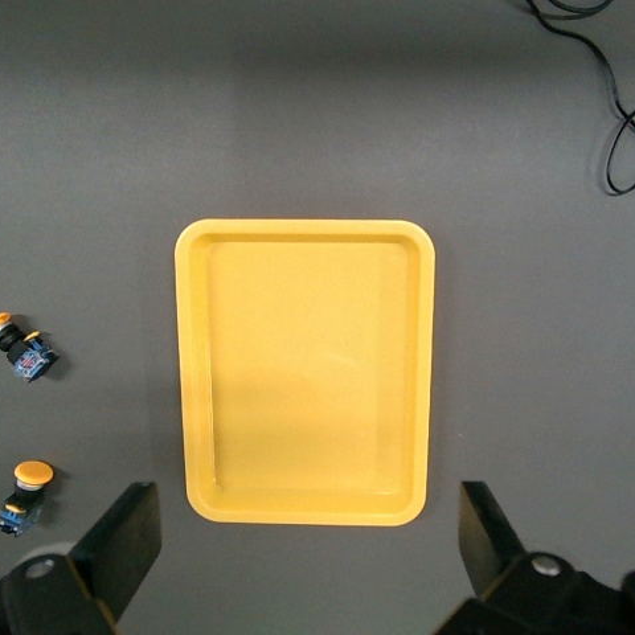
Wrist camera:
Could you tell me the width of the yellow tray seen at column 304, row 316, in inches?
10.3 inches
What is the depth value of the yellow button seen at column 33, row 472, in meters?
0.587 meters
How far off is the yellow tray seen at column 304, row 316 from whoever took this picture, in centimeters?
55.9 centimeters
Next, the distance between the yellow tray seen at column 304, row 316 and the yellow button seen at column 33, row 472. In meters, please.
0.365 meters
